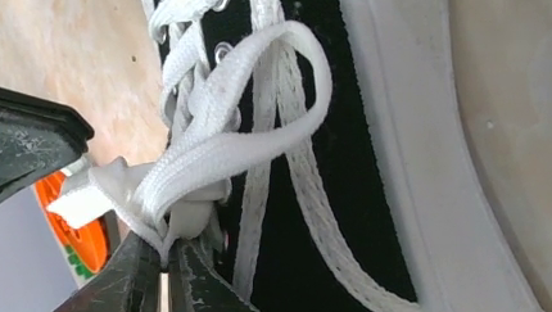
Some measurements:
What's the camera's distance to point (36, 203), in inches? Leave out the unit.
29.7
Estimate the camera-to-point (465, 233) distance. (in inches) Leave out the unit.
5.5
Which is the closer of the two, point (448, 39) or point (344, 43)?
point (344, 43)
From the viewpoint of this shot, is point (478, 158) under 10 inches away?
yes
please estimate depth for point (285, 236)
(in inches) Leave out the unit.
4.7
